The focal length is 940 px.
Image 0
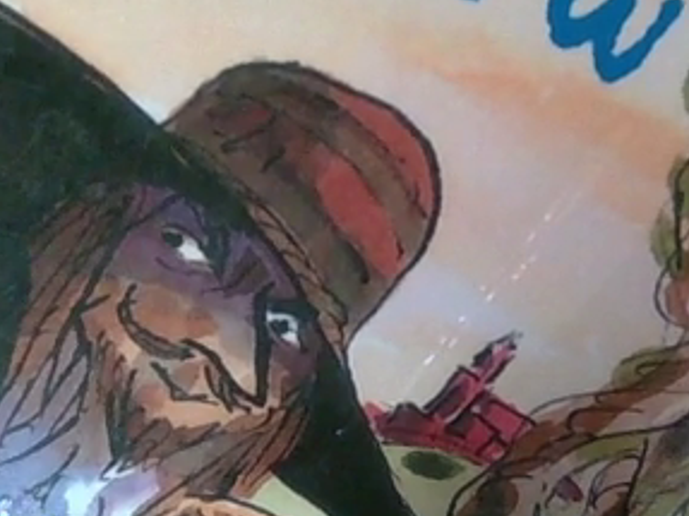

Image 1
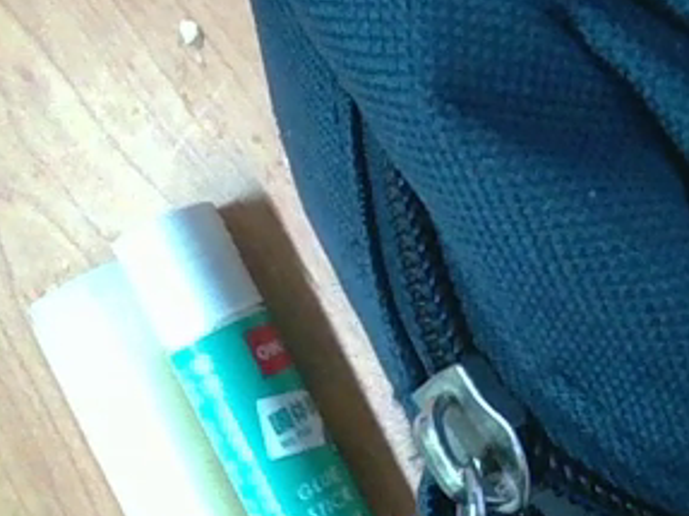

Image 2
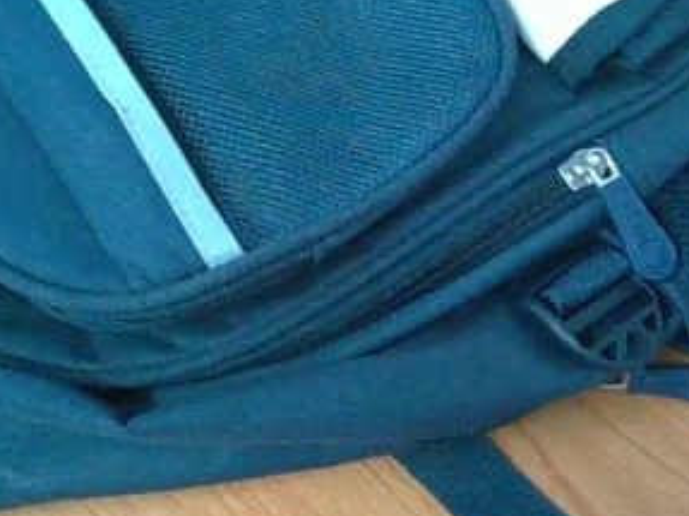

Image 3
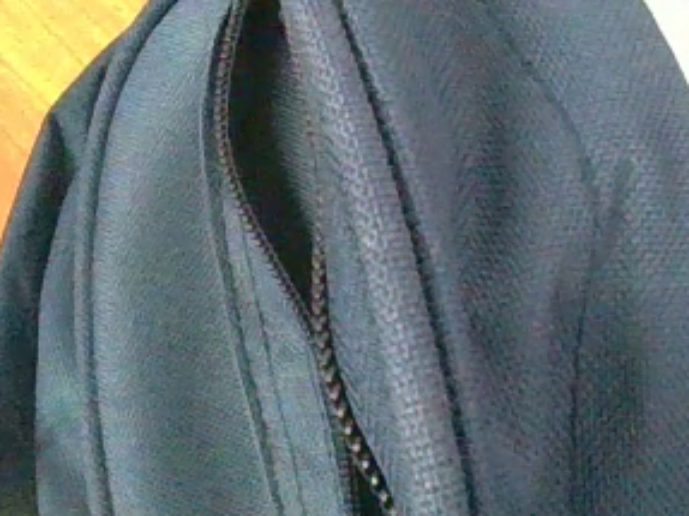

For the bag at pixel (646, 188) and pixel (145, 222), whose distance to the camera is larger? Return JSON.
{"value": "pixel (145, 222)"}
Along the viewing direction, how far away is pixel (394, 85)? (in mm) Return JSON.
{"value_mm": 109}
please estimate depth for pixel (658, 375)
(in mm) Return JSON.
{"value_mm": 136}
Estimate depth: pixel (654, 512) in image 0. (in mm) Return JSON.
{"value_mm": 84}
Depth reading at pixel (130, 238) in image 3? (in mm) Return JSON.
{"value_mm": 191}
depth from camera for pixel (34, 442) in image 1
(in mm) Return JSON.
{"value_mm": 207}
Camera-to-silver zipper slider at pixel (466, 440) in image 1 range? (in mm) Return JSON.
{"value_mm": 83}
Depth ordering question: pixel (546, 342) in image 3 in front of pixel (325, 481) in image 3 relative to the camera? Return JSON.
{"value": true}
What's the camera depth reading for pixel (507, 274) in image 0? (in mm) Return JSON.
{"value_mm": 73}
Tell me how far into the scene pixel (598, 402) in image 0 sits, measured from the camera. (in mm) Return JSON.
{"value_mm": 77}
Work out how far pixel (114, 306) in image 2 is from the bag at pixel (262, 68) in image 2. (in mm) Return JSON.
{"value_mm": 74}
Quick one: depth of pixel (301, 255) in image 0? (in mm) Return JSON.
{"value_mm": 75}
